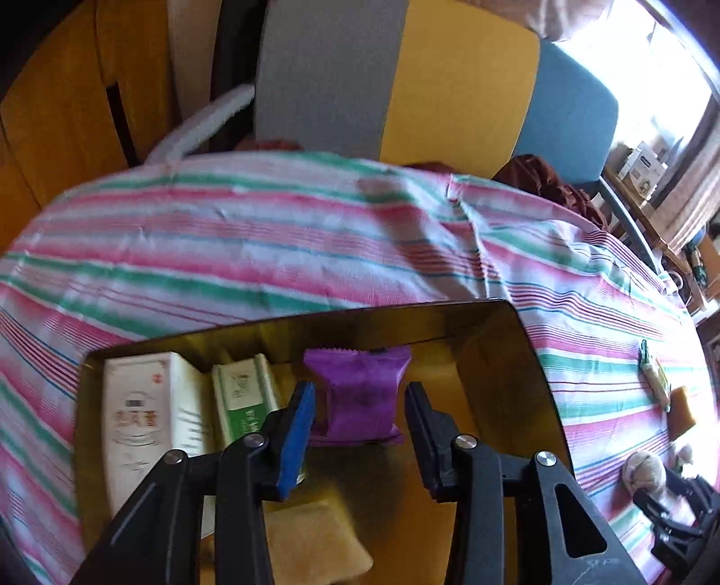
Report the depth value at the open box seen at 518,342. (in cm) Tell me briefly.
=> I'd say 14.6 centimetres.
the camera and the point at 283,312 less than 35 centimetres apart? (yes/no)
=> Yes.
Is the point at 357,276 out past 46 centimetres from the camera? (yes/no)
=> No.
